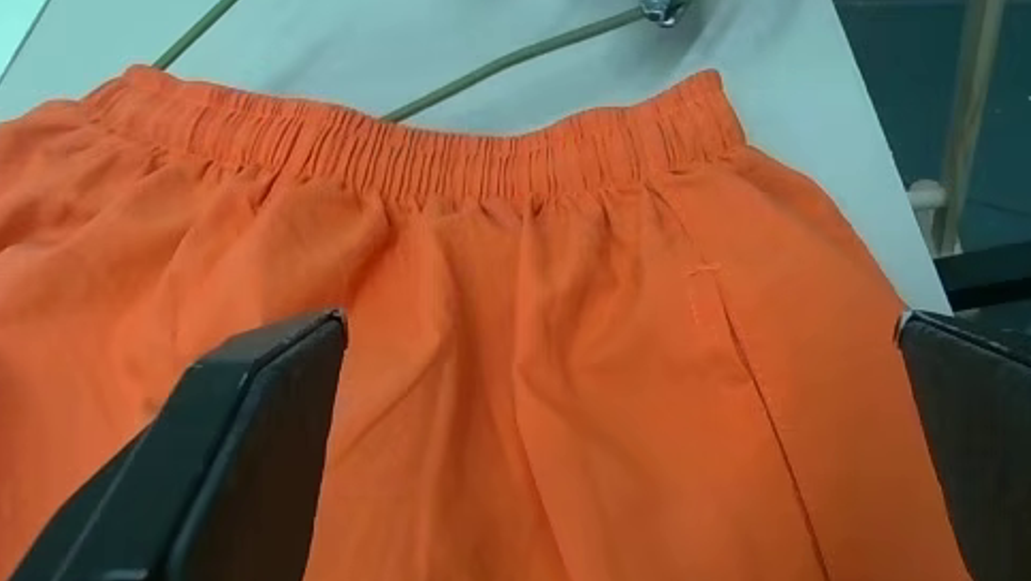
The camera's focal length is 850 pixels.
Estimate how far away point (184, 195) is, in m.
0.260
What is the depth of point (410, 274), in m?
0.236
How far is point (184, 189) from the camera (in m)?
0.262
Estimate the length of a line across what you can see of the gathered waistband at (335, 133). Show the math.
Physical span ≈ 20.5 cm
Opposite edges: (113, 132), (743, 137)
Span in pixels = √((743 − 113)² + (137 − 132)²) = 630 px
